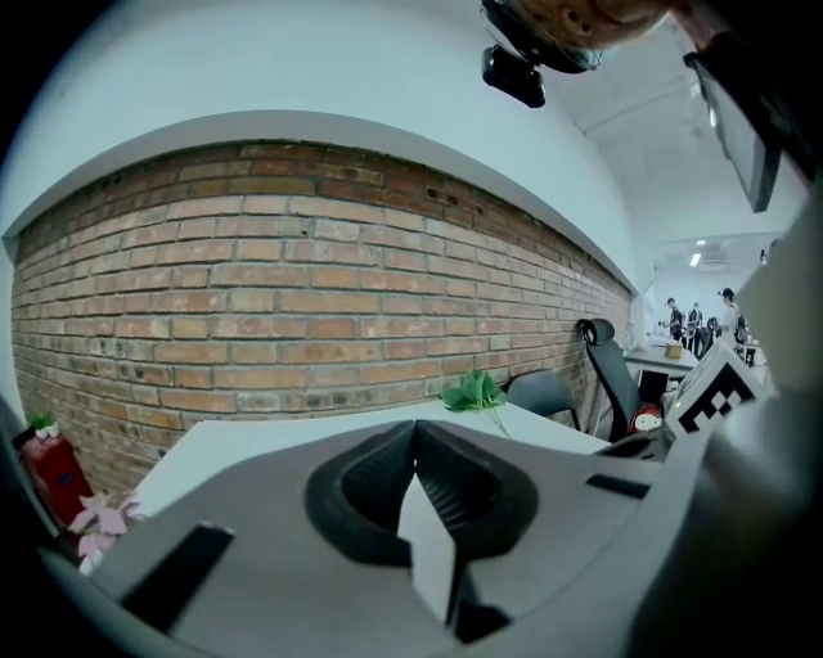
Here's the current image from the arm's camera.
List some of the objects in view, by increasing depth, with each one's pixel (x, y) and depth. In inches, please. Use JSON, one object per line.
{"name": "green leafy plant", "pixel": [477, 391], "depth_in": 17.6}
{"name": "black office chair", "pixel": [542, 392], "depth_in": 25.0}

